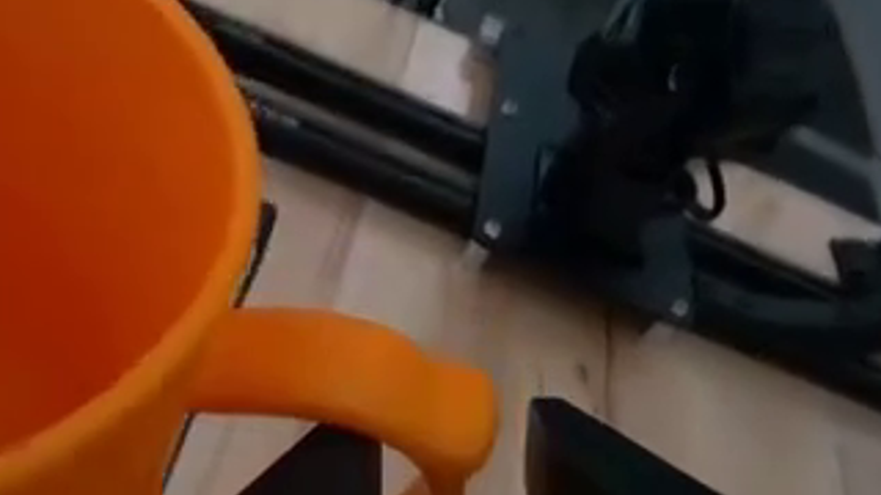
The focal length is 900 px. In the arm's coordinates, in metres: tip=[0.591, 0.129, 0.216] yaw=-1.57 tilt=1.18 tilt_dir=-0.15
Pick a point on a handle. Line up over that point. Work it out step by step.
Handle: pixel (317, 367)
Where the gripper would land: (471, 450)
Error right in the image ≈ -0.022 m
Error up in the image ≈ -0.001 m
Image right, in the arm's axes = (cos(yaw), sin(yaw)) = (cos(-1.57), sin(-1.57)) = (0.001, -1.000)
Image up, in the arm's axes = (-sin(yaw), cos(yaw)) = (1.000, 0.001)
Move = error right × image right + error up × image up = -0.022 × (0.001, -1.000) + (-0.001) × (1.000, 0.001) = (-0.001, 0.022) m
Goal = tip + move = (0.591, 0.129) + (-0.001, 0.022) = (0.590, 0.151) m
Length of the move = √((-0.001)² + 0.022²) = 0.022 m
Lined up before the move (within 0.02 m)? 0.022 ≥ 0.02, so no
